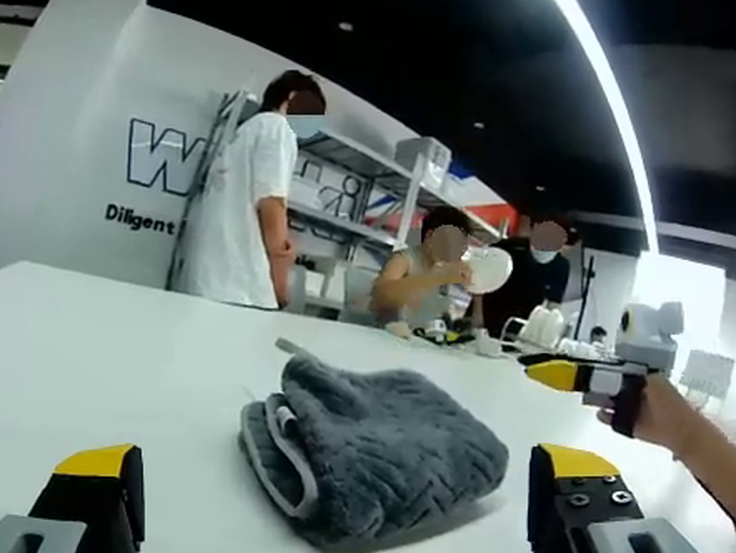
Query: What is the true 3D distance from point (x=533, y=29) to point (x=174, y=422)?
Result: approx. 267.4 centimetres
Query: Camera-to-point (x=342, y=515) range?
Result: approx. 16.3 centimetres
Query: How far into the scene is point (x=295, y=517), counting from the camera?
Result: approx. 18.0 centimetres
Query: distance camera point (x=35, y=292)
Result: approx. 40.6 centimetres
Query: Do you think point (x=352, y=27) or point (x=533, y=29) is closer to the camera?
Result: point (x=533, y=29)
